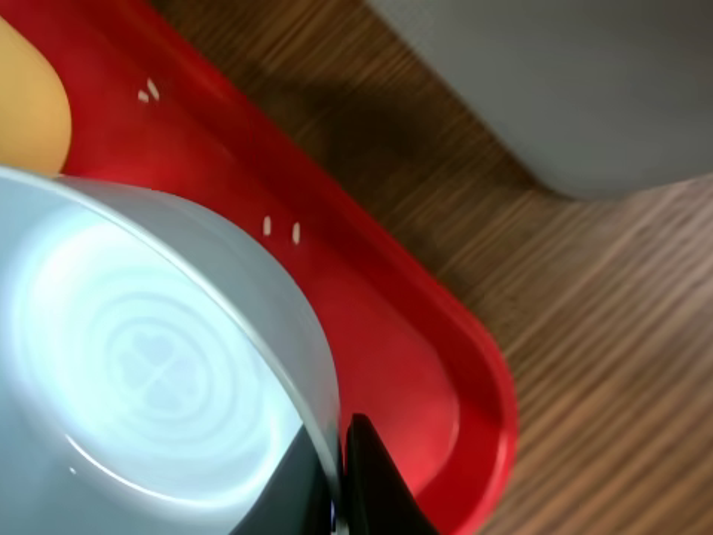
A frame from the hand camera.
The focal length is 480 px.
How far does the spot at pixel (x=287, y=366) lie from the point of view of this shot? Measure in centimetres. The spot at pixel (x=287, y=366) sits about 6.9 cm away.
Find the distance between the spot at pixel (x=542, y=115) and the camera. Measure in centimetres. That's 12.7 cm.
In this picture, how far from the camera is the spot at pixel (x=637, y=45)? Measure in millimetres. The camera is 86 mm from the spot at pixel (x=637, y=45).
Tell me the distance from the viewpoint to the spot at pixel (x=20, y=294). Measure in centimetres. Close to 10.6 cm.
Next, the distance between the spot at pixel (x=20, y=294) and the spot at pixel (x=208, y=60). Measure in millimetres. Straight line: 90 mm.
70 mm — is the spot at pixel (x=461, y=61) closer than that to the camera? nope
